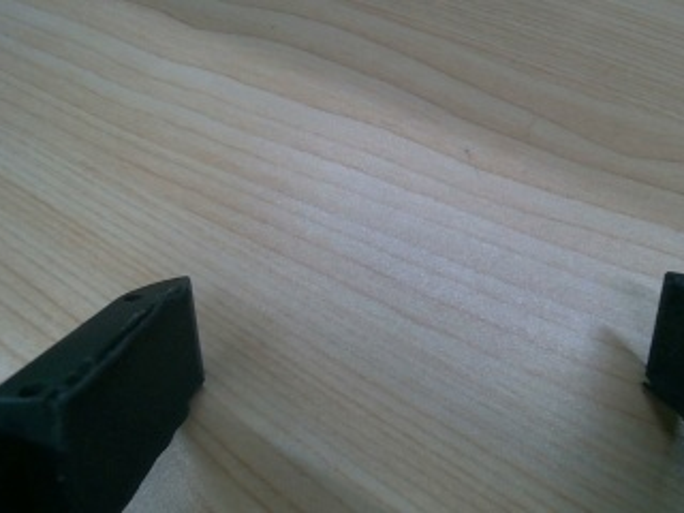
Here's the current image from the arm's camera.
- How far does the camera sit from the point at <131, 319>? Use a full sentence.
- From the viewpoint of this photo, the point at <131, 319> is 6.7cm away.
- How far does the camera sit from the point at <272, 471>? Use a full sentence.
- From the viewpoint of this photo, the point at <272, 471> is 8.9cm away.
- How far does the camera sit from the point at <569, 127>? Use a full sentence.
- From the viewpoint of this photo, the point at <569, 127> is 12.1cm away.
- How far does the camera sit from the point at <462, 366>? Use a full sentence.
- From the viewpoint of this photo, the point at <462, 366> is 9.5cm away.
- How far does the camera sit from the point at <313, 204>? Use a full sentence.
- From the viewpoint of this photo, the point at <313, 204> is 11.6cm away.
- How far does the camera sit from the point at <524, 434>? Use a full sentence.
- From the viewpoint of this photo, the point at <524, 434> is 8.8cm away.
